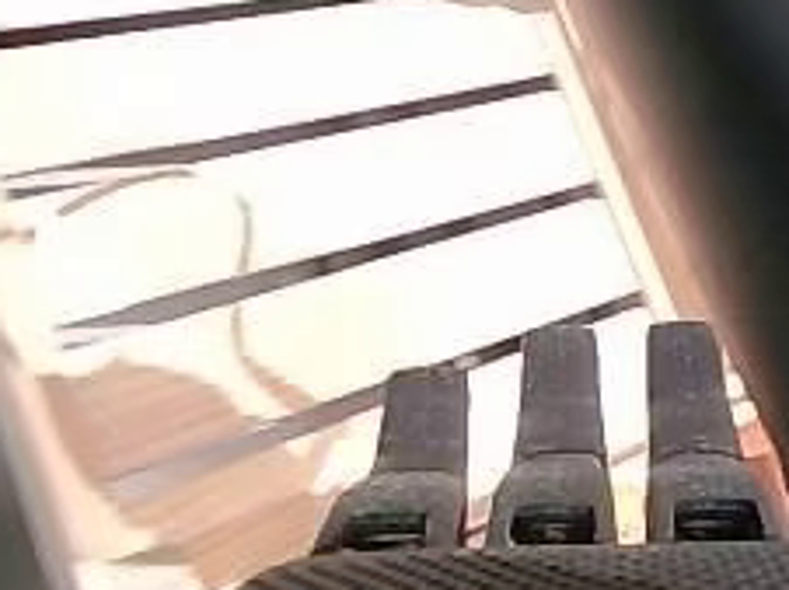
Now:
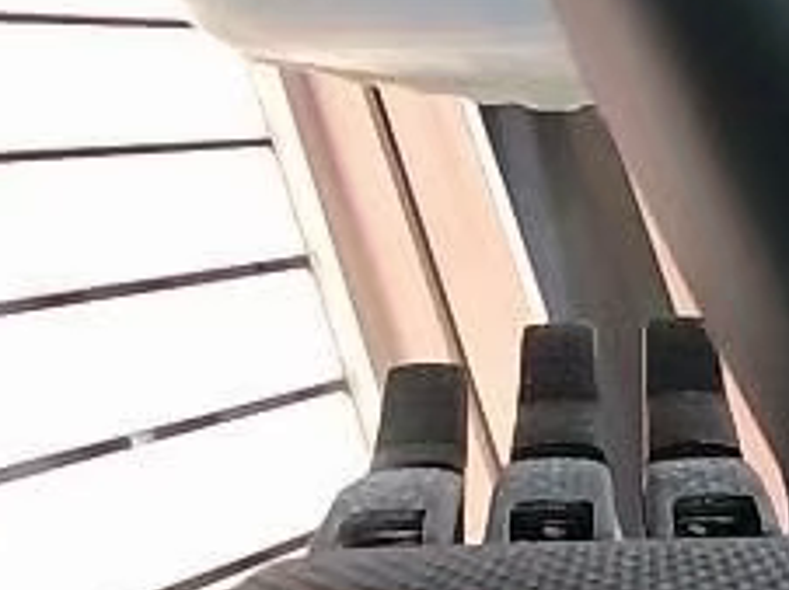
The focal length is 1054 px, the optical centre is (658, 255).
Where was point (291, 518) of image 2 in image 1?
[566, 290]
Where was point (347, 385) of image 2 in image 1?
[601, 179]
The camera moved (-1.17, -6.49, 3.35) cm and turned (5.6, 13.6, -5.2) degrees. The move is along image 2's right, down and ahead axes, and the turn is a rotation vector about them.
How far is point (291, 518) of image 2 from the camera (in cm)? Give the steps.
Match in image 1: (566, 290)
Lens distortion: small
With the camera's turn undone = (566, 290) rotated by (-5.6, -13.6, 5.2) degrees = (294, 378)
Shift in y = 378 - 518 = -140 px
Pixels from centre = 378 - 255 = 123 px
Depth = (focal length × move down - pixels from centre × move ahead) / shift = (1054 × (-6.49) - 123 × 3.35) / (-140) = (-6840.46 - 412.05) / (-140) = -7252.51 / (-140) = 51.8 cm
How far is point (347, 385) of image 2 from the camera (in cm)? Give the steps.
Match in image 1: (601, 179)
Lens distortion: small
With the camera's turn undone = (601, 179) rotated by (-5.6, -13.6, 5.2) degrees = (345, 265)
Shift in y = 265 - 385 = -120 px
Pixels from centre = 265 - 255 = 10 px
Depth = (focal length × move down - pixels from centre × move ahead) / shift = (1054 × (-6.49) - 10 × 3.35) / (-120) = (-6840.46 - 33.5) / (-120) = -6873.96 / (-120) = 57.3 cm
